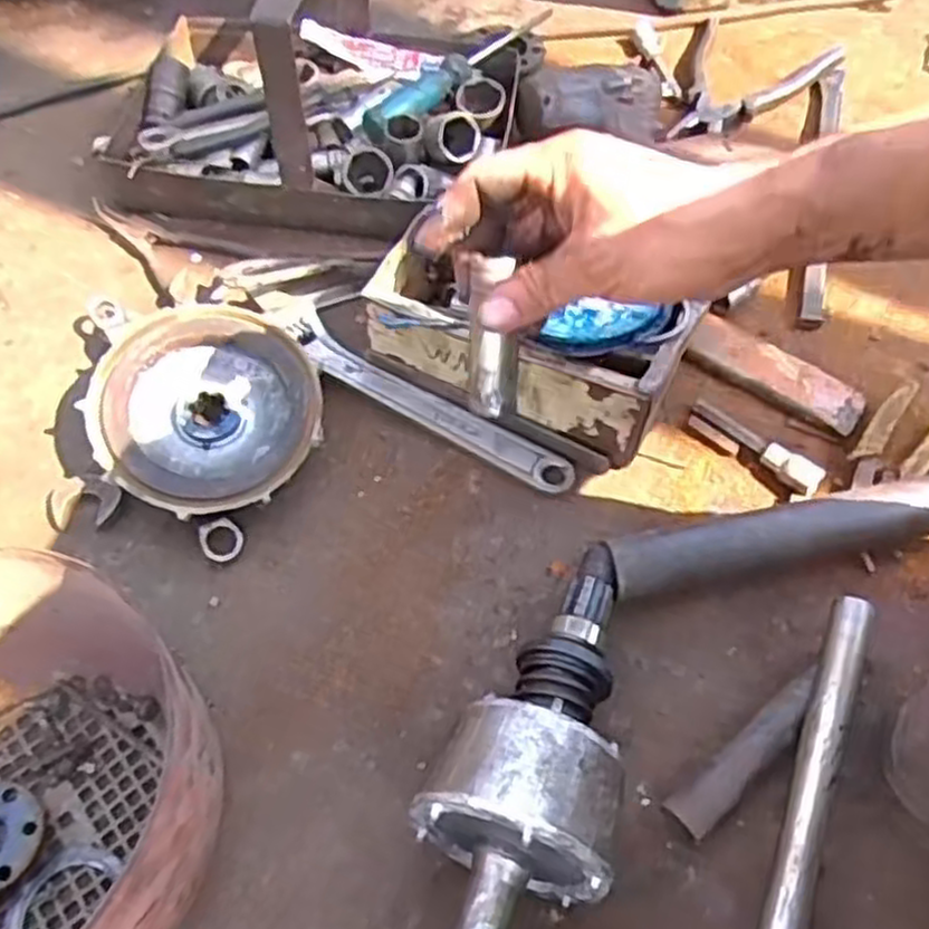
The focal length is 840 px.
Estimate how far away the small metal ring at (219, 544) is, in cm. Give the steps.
Edge pixels: (222, 516), (222, 565)
Real span across the view ≈ 3.1 cm
Span in pixels = 565 - 516 = 49 px
Depth = focal length * real span / span in pixels = 840 * 3.1 / 49 = 53.1 cm
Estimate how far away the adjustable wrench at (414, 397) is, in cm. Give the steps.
Edge pixels: (275, 311), (564, 493)
Real span across the view ≈ 24.1 cm
Span in pixels = sqrt((564 - 275)^2 + (493 - 311)^2) = 342 px
Depth = focal length * real span / span in pixels = 840 * 24.1 / 342 = 59.2 cm
